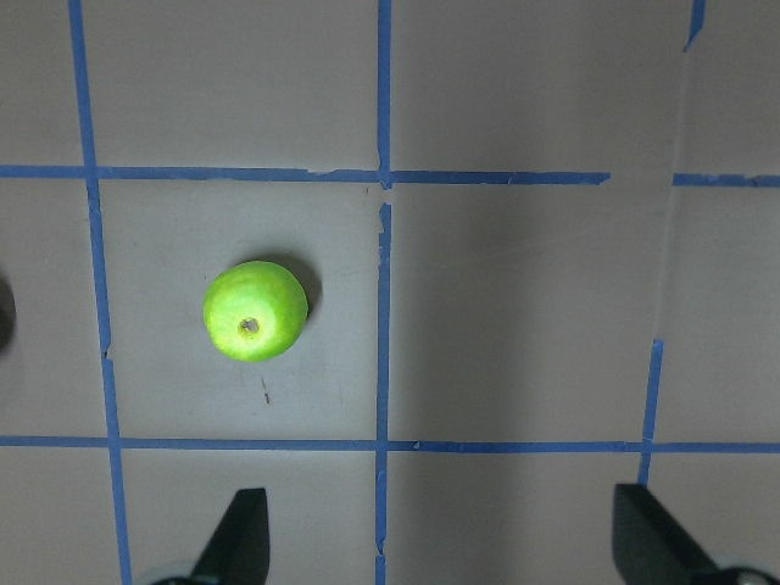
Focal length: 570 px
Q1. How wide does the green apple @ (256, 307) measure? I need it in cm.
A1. 8.0 cm

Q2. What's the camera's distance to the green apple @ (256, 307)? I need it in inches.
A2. 16.9 in

